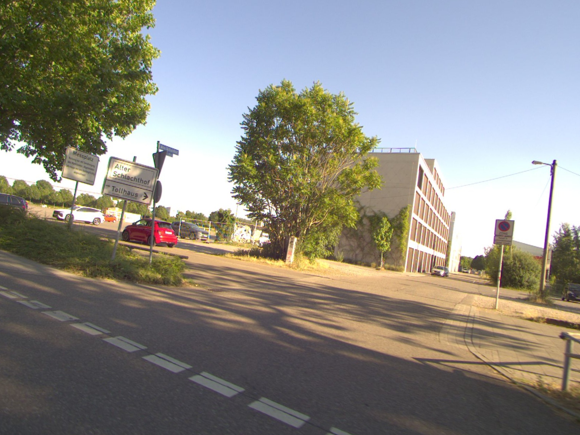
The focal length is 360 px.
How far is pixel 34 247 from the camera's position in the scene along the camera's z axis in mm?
9574

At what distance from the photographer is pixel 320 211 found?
2000cm

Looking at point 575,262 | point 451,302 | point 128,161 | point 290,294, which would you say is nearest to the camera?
point 128,161

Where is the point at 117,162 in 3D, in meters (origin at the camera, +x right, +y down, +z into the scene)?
(-4.50, -1.39, 9.21)

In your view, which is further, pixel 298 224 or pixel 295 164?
pixel 295 164

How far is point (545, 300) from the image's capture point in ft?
71.9

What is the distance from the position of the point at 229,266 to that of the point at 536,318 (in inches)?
456

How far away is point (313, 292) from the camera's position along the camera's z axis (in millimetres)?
11699

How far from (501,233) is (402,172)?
33.3m

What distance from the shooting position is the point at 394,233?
45556mm

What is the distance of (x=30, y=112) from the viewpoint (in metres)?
12.6

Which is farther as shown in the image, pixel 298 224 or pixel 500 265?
pixel 500 265

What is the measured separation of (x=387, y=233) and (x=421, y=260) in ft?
65.1

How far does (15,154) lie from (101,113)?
9.91 meters

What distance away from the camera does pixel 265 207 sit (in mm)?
21924

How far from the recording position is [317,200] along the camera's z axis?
19.8 metres

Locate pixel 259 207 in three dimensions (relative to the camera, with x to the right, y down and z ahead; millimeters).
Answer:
(-1916, -612, 21761)

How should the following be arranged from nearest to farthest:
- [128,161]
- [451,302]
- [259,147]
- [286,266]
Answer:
[128,161]
[451,302]
[286,266]
[259,147]

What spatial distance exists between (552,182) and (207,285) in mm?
22502

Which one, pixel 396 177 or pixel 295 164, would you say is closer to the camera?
pixel 295 164

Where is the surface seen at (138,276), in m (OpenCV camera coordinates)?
(-3.83, 1.44, 8.83)

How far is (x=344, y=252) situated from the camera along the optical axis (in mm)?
48256

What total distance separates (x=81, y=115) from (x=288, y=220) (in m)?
11.6
